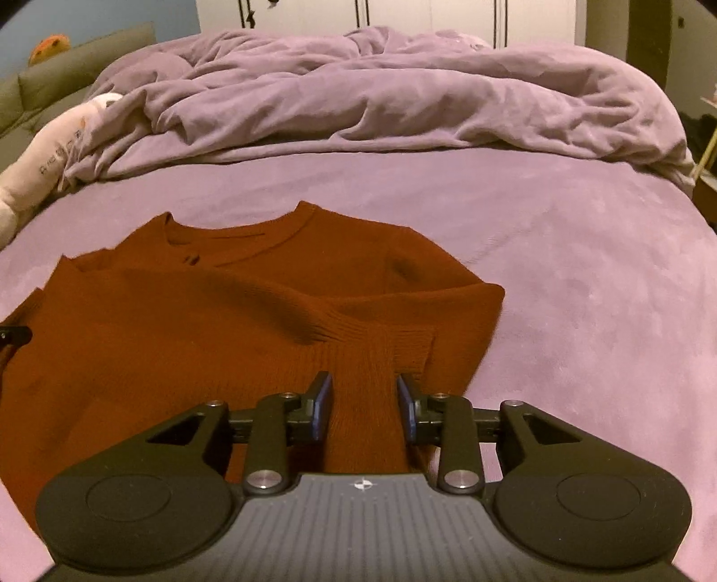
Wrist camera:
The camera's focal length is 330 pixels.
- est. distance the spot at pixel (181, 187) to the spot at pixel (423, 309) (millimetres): 426
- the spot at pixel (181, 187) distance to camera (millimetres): 432
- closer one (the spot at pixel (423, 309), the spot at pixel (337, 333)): spot at pixel (337, 333)
